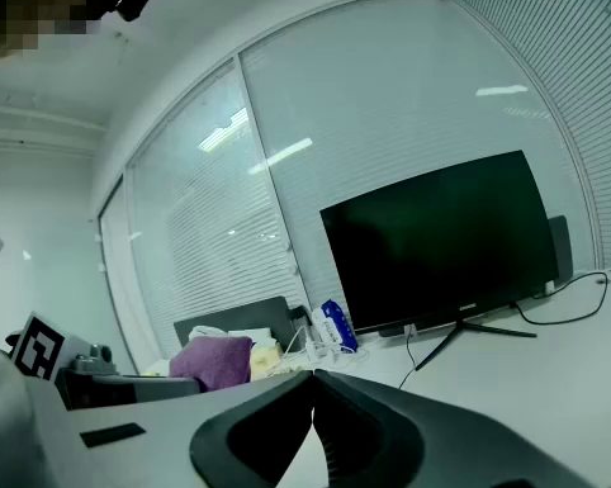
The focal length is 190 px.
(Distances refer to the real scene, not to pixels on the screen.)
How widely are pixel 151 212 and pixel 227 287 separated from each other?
832mm

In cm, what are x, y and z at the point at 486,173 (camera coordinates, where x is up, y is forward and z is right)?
(20.2, 37.7, 46.6)

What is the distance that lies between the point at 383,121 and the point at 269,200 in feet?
1.733

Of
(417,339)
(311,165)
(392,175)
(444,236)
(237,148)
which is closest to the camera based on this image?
(444,236)

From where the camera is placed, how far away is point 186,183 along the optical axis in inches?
37.99

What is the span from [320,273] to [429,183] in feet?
1.490

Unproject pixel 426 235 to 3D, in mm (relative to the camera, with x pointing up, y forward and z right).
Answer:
(28, 433, 303)

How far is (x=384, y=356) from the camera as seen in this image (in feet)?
1.579

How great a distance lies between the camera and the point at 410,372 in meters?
0.369

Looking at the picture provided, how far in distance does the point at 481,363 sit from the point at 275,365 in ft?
1.973

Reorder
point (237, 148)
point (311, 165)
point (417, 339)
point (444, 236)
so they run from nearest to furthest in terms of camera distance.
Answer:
point (444, 236) → point (417, 339) → point (311, 165) → point (237, 148)

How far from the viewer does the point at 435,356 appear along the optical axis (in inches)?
15.01

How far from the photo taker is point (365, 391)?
6.4 centimetres

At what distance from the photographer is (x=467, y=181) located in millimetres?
398

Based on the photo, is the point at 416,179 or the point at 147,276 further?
the point at 147,276

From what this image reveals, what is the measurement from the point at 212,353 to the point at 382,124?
0.804 metres

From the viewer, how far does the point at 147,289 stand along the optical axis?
1122 millimetres

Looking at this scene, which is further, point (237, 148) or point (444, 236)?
point (237, 148)

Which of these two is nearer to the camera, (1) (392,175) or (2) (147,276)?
(1) (392,175)

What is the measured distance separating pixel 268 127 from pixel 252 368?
0.974 metres

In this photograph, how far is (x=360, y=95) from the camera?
65.3cm

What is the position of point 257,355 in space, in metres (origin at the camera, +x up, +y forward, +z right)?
(-0.400, 0.619, -0.178)

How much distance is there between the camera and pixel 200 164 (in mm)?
929
